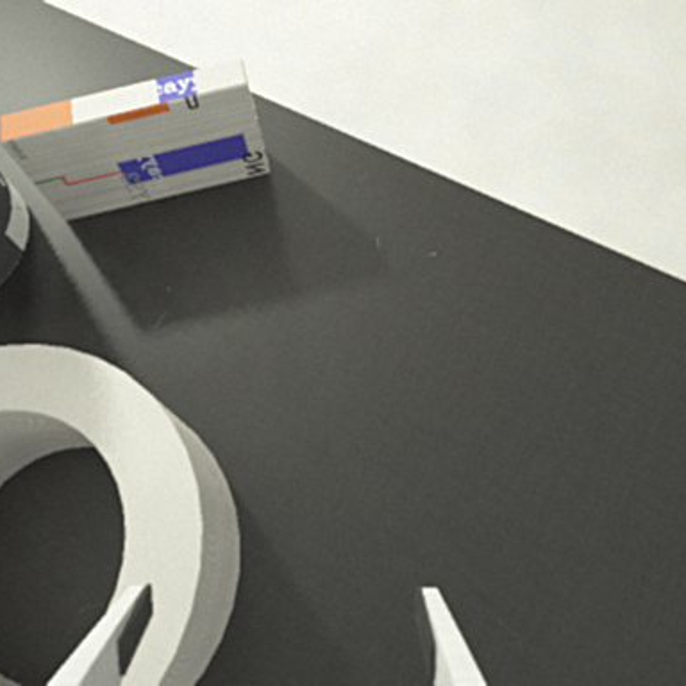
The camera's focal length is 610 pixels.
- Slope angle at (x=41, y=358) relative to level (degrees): 0°
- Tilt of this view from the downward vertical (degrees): 22°
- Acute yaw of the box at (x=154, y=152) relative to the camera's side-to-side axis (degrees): 13°
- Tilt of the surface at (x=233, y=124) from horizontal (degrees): 90°
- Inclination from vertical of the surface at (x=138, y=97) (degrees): 89°
